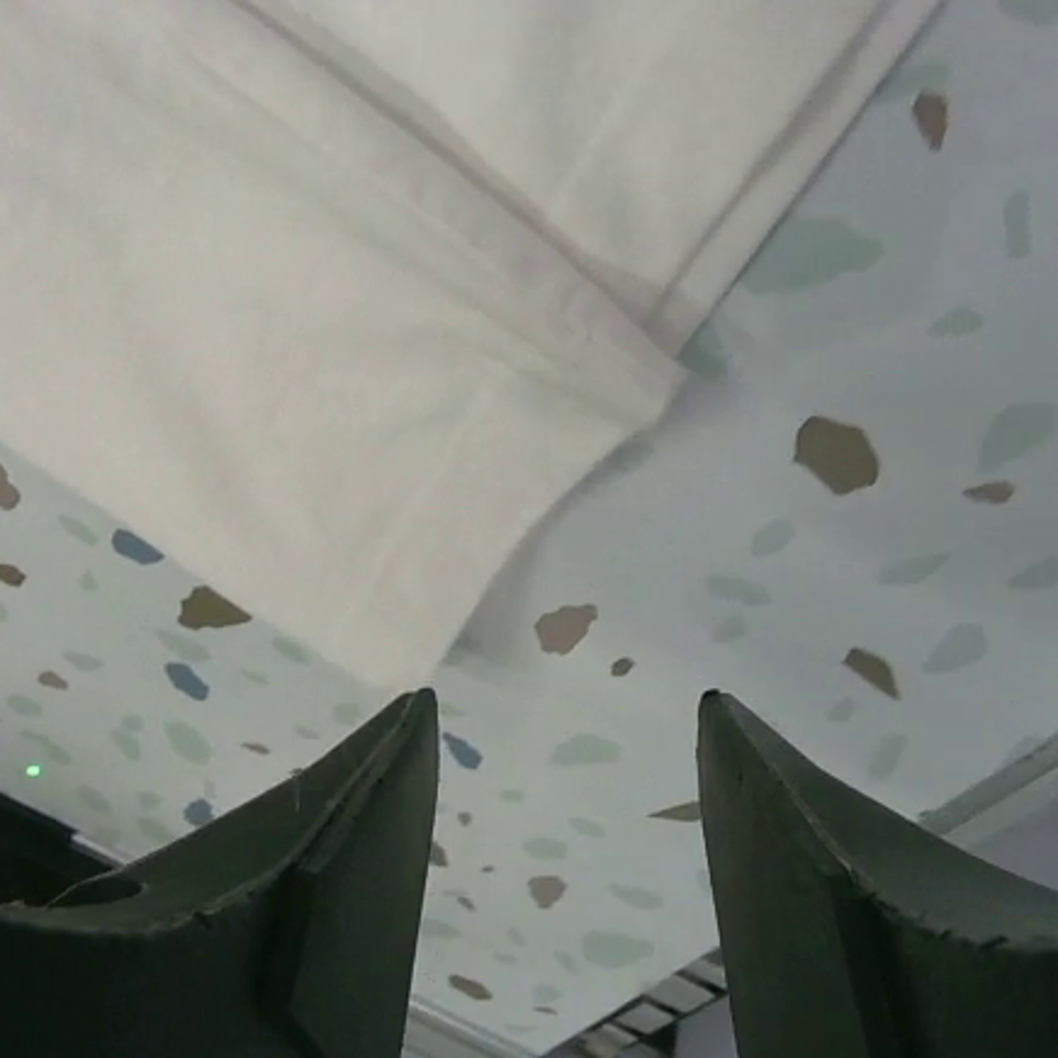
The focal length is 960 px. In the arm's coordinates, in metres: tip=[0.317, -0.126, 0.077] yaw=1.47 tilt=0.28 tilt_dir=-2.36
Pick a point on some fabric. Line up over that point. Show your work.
Fabric: at (120, 229)
Spot straight below the gripper: (640, 473)
Gap right in the image: about -0.109 m
Gap up in the image: about 0.043 m
Image right, in the arm's axes = (cos(yaw), sin(yaw)) = (cos(1.47), sin(1.47)) = (0.101, 0.995)
Image up, in the arm's axes = (-sin(yaw), cos(yaw)) = (-0.995, 0.101)
Move = gap right * image right + gap up * image up = -0.109 * (0.101, 0.995) + 0.043 * (-0.995, 0.101) = (-0.054, -0.104) m
New position = tip + move = (0.317, -0.126) + (-0.054, -0.104) = (0.263, -0.230) m
Distance to move = sqrt((-0.054)^2 + (-0.104)^2) = 0.117 m
Lined up already (within 0.02 m)? 0.117 >= 0.02, so no
